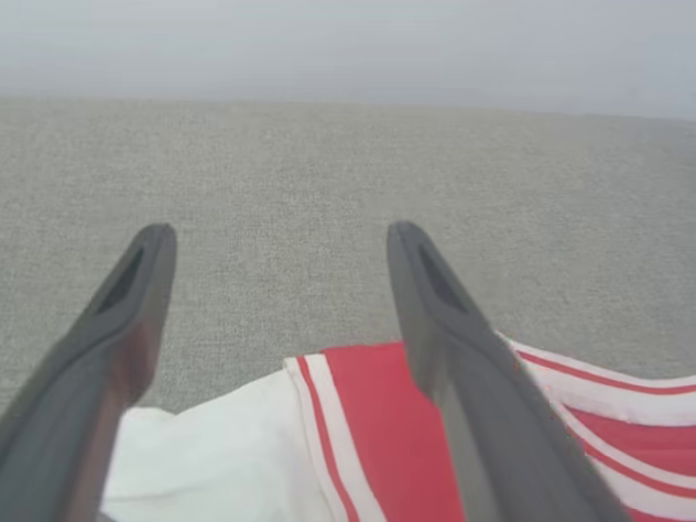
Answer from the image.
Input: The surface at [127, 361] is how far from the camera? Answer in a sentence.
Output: The distance between the lens and the surface at [127, 361] is 0.079 metres.
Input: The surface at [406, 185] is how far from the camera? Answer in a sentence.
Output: The distance between the lens and the surface at [406, 185] is 0.344 metres.
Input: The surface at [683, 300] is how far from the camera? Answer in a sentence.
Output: The distance between the lens and the surface at [683, 300] is 0.311 metres.
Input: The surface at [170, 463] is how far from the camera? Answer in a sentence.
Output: The distance between the lens and the surface at [170, 463] is 0.204 metres.
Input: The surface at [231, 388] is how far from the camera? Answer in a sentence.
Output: The distance between the lens and the surface at [231, 388] is 0.230 metres.
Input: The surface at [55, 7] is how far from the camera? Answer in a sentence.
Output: The distance between the lens and the surface at [55, 7] is 0.476 metres.
